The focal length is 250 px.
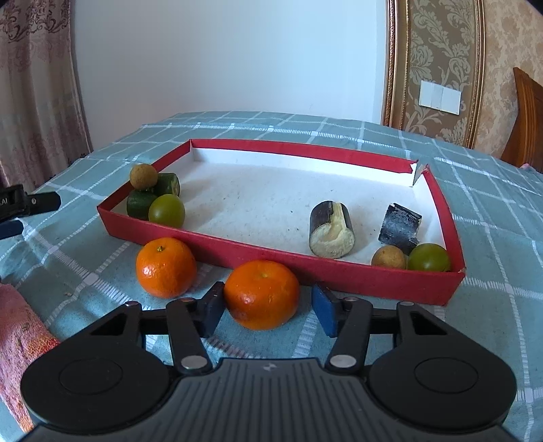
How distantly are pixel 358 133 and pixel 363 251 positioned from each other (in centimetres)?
36.6

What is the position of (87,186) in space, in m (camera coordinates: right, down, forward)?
(-0.288, -0.064, 0.327)

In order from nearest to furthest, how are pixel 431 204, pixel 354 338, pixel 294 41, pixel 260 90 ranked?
pixel 354 338 → pixel 431 204 → pixel 294 41 → pixel 260 90

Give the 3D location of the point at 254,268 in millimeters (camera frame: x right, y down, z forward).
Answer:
(-9, 24, 145)

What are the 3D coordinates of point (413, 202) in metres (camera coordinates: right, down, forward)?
(0.166, -0.028, 0.258)

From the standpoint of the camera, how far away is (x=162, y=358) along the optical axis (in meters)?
0.126

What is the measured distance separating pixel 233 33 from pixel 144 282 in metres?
0.861

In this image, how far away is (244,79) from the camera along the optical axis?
767 millimetres

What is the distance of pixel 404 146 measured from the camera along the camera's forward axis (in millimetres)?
430

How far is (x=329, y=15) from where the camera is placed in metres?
0.602

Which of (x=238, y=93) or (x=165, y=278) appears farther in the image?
(x=238, y=93)

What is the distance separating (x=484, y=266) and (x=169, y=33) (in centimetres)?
104.8

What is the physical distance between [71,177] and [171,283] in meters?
0.400

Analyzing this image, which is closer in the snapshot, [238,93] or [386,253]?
[386,253]

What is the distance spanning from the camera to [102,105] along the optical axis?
824 mm

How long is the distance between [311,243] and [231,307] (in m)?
0.081

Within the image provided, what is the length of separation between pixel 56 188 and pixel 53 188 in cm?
1.1

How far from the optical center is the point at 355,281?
0.154 metres

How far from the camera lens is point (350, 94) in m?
0.757

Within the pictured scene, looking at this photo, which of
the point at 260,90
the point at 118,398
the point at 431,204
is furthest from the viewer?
the point at 260,90

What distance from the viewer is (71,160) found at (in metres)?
0.865

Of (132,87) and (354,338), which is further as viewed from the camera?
(132,87)

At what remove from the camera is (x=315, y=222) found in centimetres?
18.8
